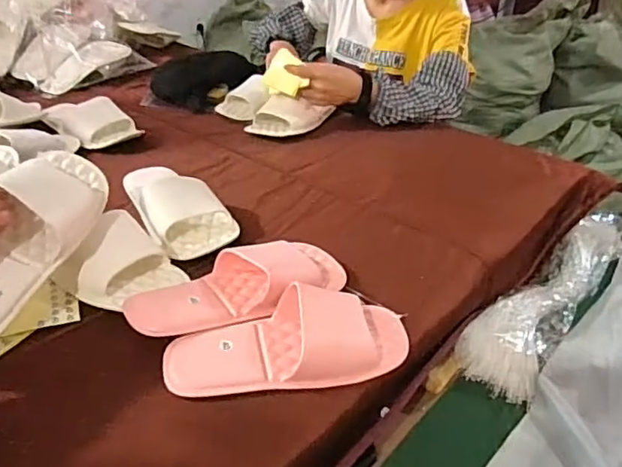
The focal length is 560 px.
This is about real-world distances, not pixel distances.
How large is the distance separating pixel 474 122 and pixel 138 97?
1.628 m

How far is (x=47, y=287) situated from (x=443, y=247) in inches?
18.97

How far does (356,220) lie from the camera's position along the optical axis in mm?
781

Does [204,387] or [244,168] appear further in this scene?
[244,168]

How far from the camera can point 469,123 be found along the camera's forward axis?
7.829 ft

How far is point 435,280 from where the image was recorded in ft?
2.220

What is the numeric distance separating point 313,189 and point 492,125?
1775mm

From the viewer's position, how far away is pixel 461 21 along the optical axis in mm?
1189

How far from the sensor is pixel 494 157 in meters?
0.945

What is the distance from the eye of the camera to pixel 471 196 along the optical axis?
0.843 metres

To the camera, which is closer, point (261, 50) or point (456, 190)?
point (456, 190)

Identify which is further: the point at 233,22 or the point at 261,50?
the point at 233,22

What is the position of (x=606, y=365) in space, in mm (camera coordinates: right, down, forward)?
(367, 164, 699)

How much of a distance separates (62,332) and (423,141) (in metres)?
0.674

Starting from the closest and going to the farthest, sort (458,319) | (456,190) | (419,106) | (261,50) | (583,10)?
(458,319), (456,190), (419,106), (261,50), (583,10)

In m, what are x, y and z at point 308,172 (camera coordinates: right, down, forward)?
(-0.004, -0.097, 0.888)

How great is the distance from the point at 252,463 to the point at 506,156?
0.696 m

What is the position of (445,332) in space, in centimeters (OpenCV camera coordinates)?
(15.1, 11.1, 63.1)

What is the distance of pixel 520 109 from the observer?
2.497 metres

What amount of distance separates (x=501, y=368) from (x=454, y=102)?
64.4 centimetres

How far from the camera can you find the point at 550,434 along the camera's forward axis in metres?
0.612

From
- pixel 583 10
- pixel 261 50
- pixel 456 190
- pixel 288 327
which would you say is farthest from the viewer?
pixel 583 10

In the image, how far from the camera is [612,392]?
67.2cm
